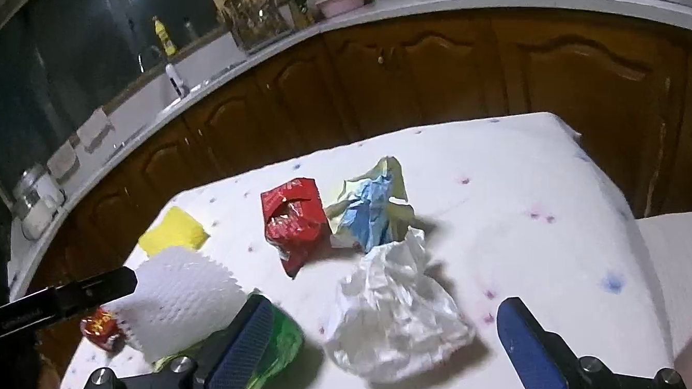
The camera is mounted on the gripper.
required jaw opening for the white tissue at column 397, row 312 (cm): 7.2
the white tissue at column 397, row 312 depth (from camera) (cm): 15.7
